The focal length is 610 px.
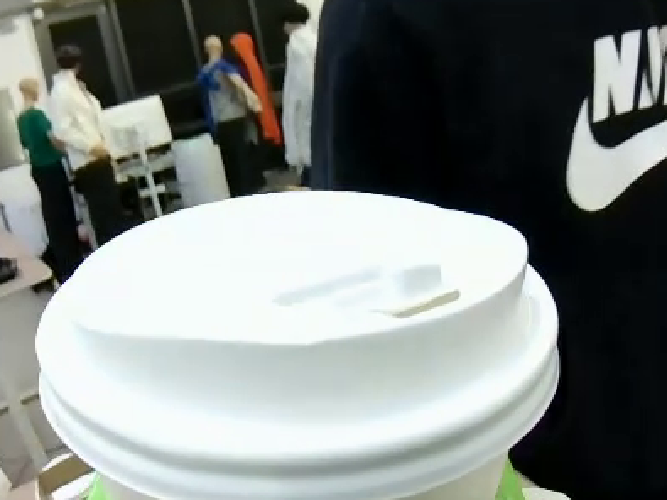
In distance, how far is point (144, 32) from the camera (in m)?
6.206

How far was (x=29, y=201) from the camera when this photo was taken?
223.23 inches

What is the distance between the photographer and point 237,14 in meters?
6.764

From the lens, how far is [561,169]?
1.250ft

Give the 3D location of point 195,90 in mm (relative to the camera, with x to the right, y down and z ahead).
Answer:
(-1536, -1817, 6684)

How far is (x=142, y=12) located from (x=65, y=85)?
2716 mm

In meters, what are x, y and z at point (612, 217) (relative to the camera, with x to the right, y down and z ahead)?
(0.190, -0.024, 0.390)

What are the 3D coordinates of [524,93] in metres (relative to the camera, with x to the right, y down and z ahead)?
(0.121, -0.099, 0.368)

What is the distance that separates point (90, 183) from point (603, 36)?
13.462 ft

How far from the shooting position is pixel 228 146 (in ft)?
18.222

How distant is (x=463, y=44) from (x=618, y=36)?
10.7 cm

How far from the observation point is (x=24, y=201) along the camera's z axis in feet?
18.518

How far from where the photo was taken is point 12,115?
5.539 m

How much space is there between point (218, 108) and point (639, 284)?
548.5 cm

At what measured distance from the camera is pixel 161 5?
20.539ft

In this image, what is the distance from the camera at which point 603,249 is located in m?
0.398

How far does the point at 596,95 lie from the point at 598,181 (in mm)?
57
